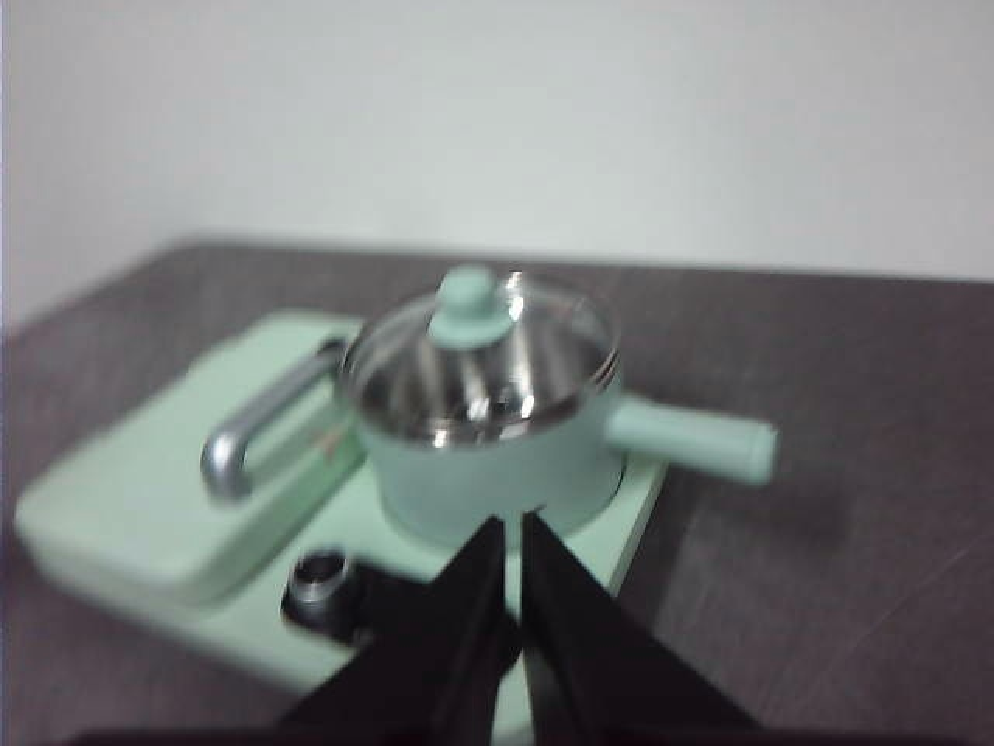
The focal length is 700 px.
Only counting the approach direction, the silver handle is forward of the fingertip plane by 23.7 cm.
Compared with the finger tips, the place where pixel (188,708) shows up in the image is lower.
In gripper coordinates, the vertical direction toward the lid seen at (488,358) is down.
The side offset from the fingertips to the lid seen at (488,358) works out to 1.1 cm to the left.
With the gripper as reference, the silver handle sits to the left.
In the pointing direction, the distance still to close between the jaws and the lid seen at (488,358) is 23.6 cm.
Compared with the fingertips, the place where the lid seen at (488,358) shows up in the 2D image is higher.
